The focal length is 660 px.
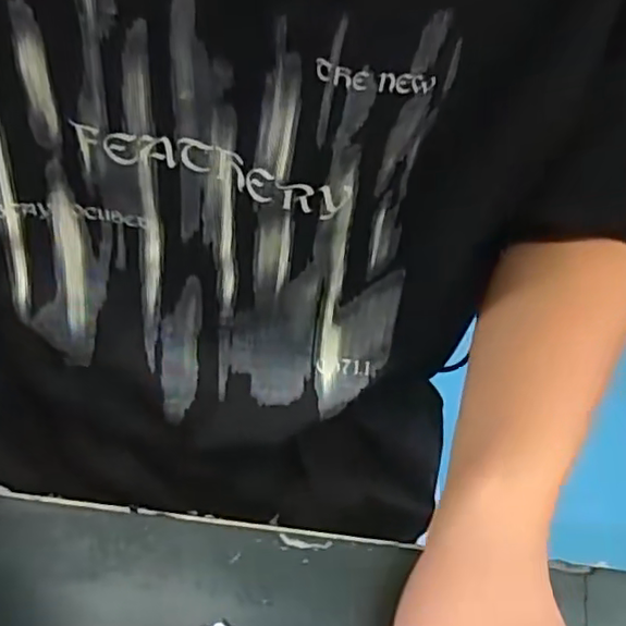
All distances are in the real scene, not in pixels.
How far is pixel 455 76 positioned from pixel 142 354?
18.9cm

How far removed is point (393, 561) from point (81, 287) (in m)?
0.181

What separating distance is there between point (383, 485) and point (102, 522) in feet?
0.669

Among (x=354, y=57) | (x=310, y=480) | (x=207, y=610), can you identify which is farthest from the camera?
(x=310, y=480)

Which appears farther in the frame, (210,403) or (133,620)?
(210,403)

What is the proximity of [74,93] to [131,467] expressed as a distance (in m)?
0.225

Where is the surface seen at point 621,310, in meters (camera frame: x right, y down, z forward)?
(0.140, -0.001, 0.295)

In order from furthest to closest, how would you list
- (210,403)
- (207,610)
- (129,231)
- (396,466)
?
1. (396,466)
2. (210,403)
3. (129,231)
4. (207,610)

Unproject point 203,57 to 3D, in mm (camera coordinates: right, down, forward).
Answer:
(-36, -84, 226)

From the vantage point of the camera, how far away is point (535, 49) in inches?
8.38

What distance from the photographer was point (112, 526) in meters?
0.269

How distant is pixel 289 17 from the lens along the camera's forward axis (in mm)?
210

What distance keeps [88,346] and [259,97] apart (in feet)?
0.476

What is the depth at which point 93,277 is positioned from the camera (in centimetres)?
30.4

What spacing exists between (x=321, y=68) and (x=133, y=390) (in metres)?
0.185

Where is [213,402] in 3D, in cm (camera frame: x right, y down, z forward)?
(-5.0, 4.6, 33.8)

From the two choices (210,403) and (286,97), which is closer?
(286,97)

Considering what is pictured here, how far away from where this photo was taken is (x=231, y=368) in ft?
1.108

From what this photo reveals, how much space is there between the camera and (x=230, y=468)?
0.393m

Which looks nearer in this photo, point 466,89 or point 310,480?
point 466,89

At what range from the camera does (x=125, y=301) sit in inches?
12.21

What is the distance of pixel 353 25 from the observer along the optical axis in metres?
0.207

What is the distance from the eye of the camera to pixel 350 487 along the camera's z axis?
40.5 cm
